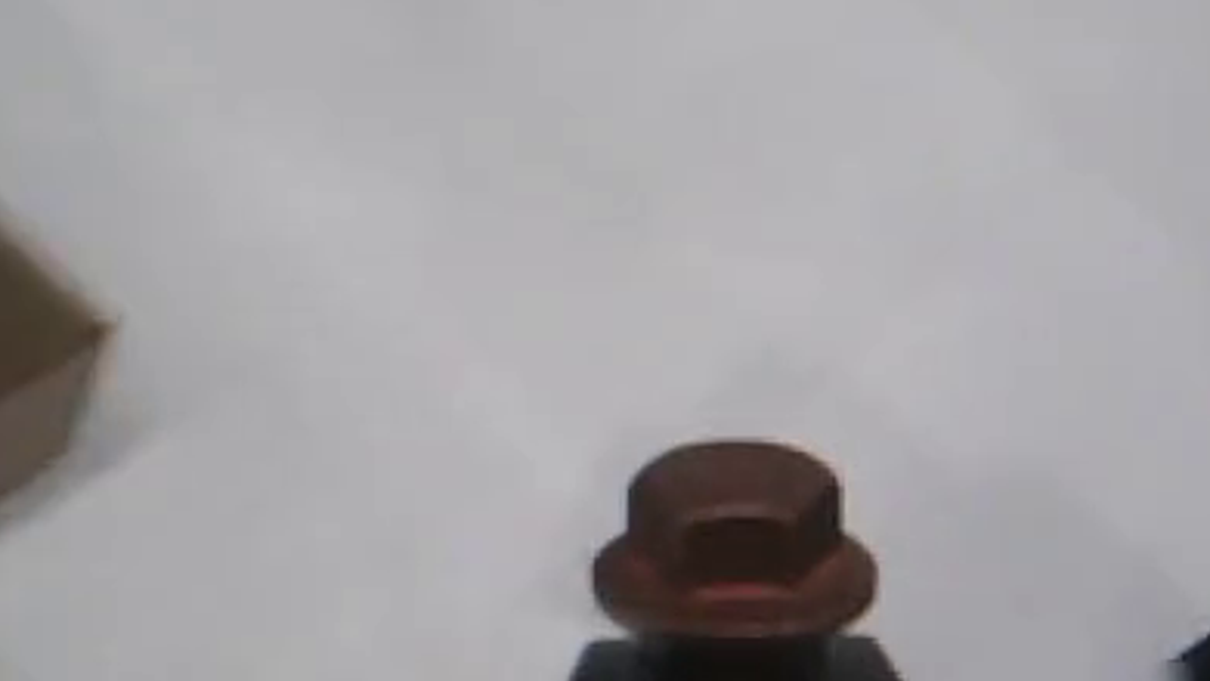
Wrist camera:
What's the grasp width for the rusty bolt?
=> 1.6 centimetres
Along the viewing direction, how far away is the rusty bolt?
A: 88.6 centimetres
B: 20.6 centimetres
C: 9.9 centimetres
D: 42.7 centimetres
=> C
